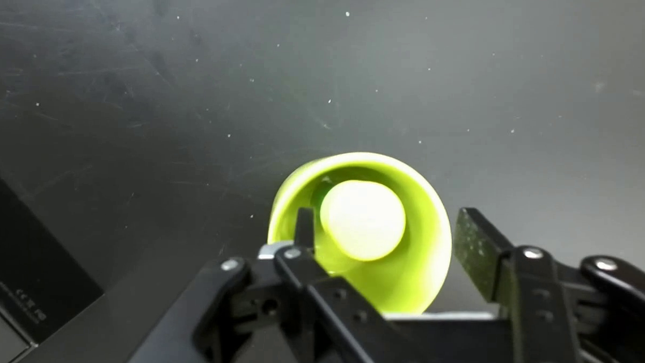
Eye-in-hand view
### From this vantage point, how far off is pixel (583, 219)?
about 299 millimeters

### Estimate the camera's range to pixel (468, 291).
about 291 millimeters

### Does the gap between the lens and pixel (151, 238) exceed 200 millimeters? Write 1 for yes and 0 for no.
1

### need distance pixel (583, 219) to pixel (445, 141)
about 124 millimeters

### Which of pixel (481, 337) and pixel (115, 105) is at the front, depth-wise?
pixel (481, 337)

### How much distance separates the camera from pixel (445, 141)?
about 283 millimeters

